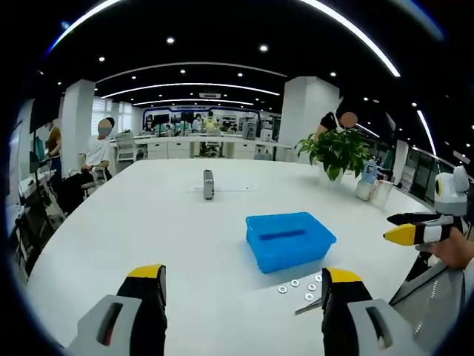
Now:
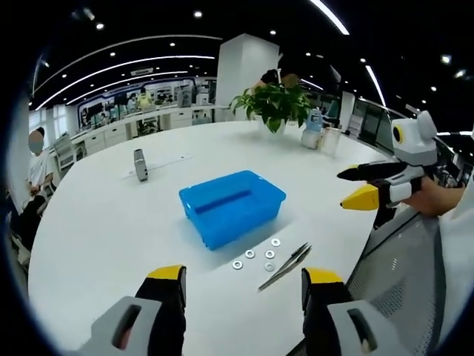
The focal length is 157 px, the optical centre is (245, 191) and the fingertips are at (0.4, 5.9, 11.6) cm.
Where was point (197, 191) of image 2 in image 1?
[261, 221]
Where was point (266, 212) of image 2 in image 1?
[316, 251]
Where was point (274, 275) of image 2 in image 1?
[311, 304]
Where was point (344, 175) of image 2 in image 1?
[392, 219]
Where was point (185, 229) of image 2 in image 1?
[243, 251]
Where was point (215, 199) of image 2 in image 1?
[274, 231]
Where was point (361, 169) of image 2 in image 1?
[405, 216]
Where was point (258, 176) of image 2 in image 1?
[315, 219]
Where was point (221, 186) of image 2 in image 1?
[281, 222]
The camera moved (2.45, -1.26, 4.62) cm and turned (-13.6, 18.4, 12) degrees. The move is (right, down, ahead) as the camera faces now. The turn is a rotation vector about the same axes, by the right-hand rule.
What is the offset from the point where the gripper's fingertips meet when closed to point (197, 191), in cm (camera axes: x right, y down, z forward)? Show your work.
Same point in image 1: (261, 221)
Lens distortion: too large to triangulate
Estimated depth: about 29.3 cm
Right of the camera: about -9.3 cm
Down from the camera: about 0.1 cm
Offset = (right, down, depth) - fingertips = (-9.3, 0.1, 29.3) - (0.4, 5.9, 11.6) = (-9.7, -5.8, 17.7) cm
Would the fingertips close on that exact spot? no
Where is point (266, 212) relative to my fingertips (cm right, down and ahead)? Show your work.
Same point in image 1: (316, 251)
Lens distortion: too large to triangulate
Estimated depth: about 27.5 cm
Right of the camera = (x - centre x) * depth / focal length = (266 - 245) * 27.5 / 157 = 3.7 cm
Down from the camera = (y - centre y) * depth / focal length = (212 - 191) * 27.5 / 157 = 3.7 cm
Offset = (right, down, depth) - fingertips = (3.7, 3.7, 27.5) - (0.4, 5.9, 11.6) = (3.3, -2.2, 15.9) cm
Would the fingertips close on that exact spot? no
